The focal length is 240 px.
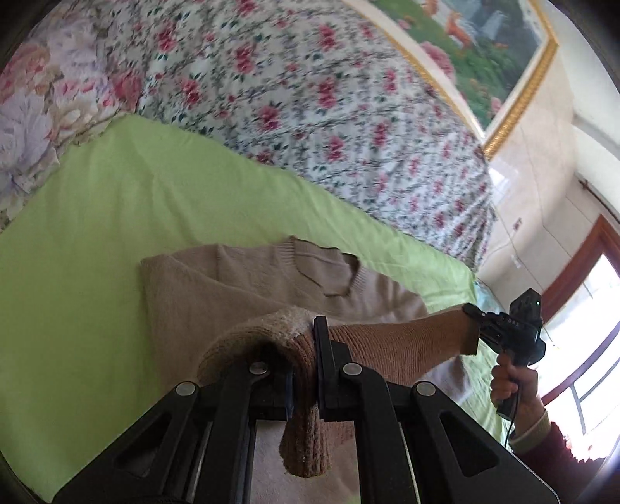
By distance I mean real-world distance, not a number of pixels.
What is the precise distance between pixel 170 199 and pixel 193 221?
0.144 feet

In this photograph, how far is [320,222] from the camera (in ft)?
1.373

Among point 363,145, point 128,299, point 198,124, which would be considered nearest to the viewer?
point 128,299

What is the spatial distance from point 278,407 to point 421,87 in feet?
1.839

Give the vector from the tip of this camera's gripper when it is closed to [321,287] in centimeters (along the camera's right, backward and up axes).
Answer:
(2.1, -19.4, 0.1)

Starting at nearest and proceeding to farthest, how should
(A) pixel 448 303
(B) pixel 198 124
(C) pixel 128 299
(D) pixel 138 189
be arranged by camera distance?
(C) pixel 128 299 < (D) pixel 138 189 < (B) pixel 198 124 < (A) pixel 448 303

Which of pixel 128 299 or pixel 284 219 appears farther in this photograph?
pixel 284 219

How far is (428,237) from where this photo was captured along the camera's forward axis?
0.659m

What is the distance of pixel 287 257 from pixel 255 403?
252 millimetres

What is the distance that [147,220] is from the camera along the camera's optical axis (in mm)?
225

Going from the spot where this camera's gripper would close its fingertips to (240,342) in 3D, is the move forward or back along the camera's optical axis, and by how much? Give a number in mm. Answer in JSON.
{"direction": "back", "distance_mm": 37}

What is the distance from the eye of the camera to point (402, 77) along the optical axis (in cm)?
32.1

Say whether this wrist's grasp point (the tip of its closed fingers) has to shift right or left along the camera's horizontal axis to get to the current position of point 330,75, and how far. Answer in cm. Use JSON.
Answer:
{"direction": "right", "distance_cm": 3.8}

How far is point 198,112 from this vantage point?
304 millimetres

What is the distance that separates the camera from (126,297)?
172 millimetres

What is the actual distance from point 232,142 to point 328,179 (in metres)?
0.199

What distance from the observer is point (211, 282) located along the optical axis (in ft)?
0.681

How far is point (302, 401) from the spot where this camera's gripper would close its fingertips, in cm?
5.1

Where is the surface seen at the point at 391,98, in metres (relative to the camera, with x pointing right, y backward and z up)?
(0.155, -0.341, 0.297)

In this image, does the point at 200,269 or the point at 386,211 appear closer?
the point at 200,269

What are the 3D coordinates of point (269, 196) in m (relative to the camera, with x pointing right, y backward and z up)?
(-0.059, -0.367, 0.105)

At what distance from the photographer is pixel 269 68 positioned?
0.893 feet

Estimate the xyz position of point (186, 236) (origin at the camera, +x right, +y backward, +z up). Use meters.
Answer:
(-0.137, -0.250, 0.030)

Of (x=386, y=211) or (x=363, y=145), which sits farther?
(x=386, y=211)

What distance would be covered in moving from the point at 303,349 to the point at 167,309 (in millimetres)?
143

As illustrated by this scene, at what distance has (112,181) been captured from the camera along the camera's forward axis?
21.0 cm

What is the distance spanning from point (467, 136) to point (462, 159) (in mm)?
81
